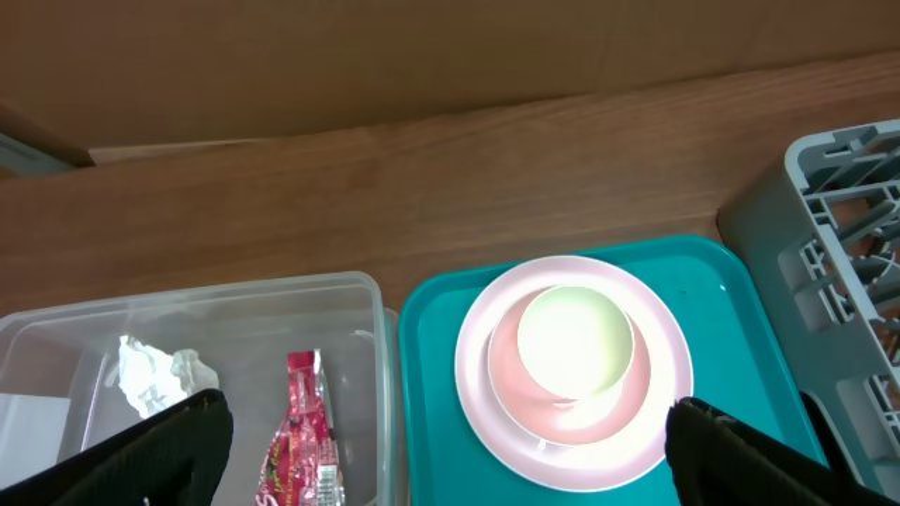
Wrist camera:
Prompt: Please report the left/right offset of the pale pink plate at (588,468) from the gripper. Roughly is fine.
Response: Around 10 centimeters right.

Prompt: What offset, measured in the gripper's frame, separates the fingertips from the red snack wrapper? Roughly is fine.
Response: Shift 12 centimeters left, 24 centimeters down and 17 centimeters forward.

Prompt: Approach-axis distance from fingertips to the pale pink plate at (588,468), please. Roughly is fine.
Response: Approximately 17 centimeters.

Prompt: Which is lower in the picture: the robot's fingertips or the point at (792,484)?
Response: In the picture, the point at (792,484) appears lower than the robot's fingertips.

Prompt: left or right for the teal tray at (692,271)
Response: Right, judging by the image.

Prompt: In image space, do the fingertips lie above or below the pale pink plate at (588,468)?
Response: In the picture, the fingertips are above the pale pink plate at (588,468).

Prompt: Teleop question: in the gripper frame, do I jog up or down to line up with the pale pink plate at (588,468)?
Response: In the gripper frame, pointing straight at the pale pink plate at (588,468) requires the gripper to move down.

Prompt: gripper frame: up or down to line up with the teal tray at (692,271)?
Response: To aim directly at the teal tray at (692,271), the end effector must shift, in its own frame, down.

